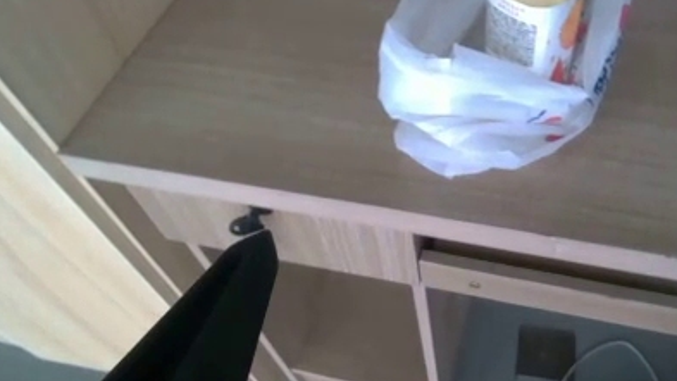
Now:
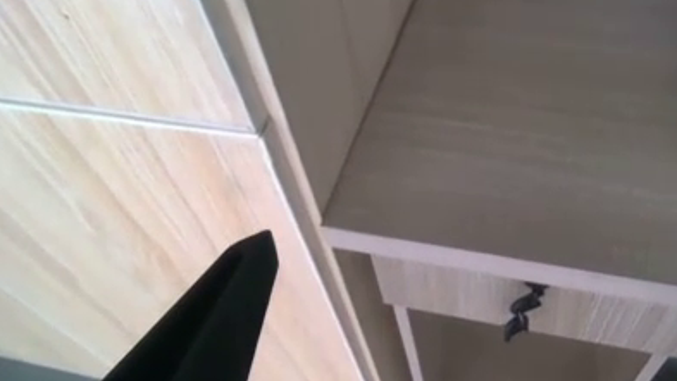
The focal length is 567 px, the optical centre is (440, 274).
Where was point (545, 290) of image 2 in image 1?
[269, 214]
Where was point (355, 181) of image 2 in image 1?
[100, 117]
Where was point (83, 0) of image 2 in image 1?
out of view
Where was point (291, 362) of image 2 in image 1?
[117, 304]
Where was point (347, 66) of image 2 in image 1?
[83, 11]
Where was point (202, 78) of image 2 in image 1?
out of view
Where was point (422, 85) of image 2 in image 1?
[186, 36]
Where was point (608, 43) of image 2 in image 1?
[365, 1]
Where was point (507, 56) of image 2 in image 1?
[270, 11]
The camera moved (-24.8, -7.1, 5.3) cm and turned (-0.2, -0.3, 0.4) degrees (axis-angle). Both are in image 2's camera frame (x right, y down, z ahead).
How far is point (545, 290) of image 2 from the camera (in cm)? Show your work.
Same point in image 1: (269, 214)
Lens distortion: small
Without the rotation = (269, 214) rotated by (0.2, 0.3, -0.4) degrees = (272, 213)
Shift in x = 272 - 545 = -273 px
Pixels from centre = 272 - 440 = -168 px
Depth = (focal length * move right - pixels from centre * move ahead) / shift = (567 * (-24.8) - (-168) * 5.3) / (-273) = (-14061.6 - (-890.4)) / (-273) = -13171.2 / (-273) = 48.2 cm
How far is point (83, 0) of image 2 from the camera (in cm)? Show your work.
Same point in image 1: out of view, so can't triangulate
Depth ~ 29.0 cm
